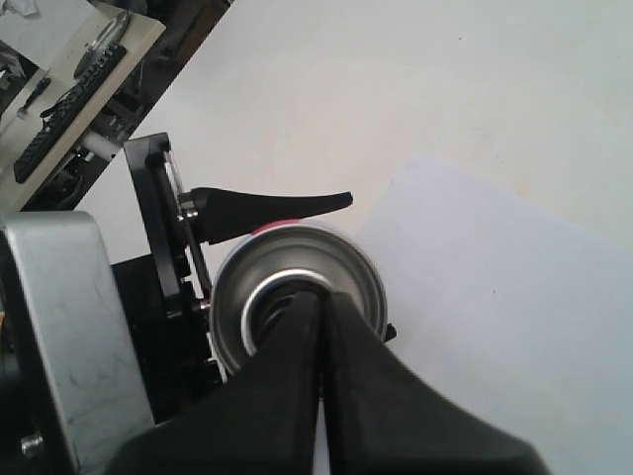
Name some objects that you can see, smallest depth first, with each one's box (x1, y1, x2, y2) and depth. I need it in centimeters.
white paper sheet: [358, 157, 633, 475], 25.5 cm
black keyboard: [14, 44, 127, 183], 126.4 cm
silver oval object: [73, 11, 131, 79], 145.8 cm
white paper sheet: [0, 0, 94, 69], 199.4 cm

